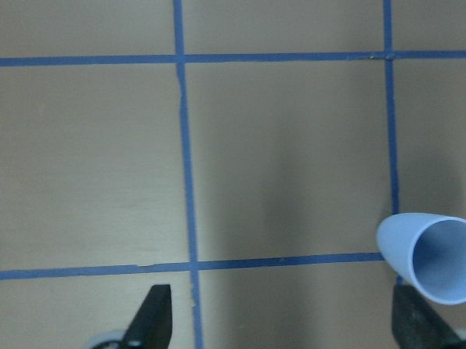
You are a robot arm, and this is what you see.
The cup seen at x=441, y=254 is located 31.7cm from the end effector's fingertips.
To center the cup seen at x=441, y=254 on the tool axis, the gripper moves 19.7cm to the right and 7.2cm down.
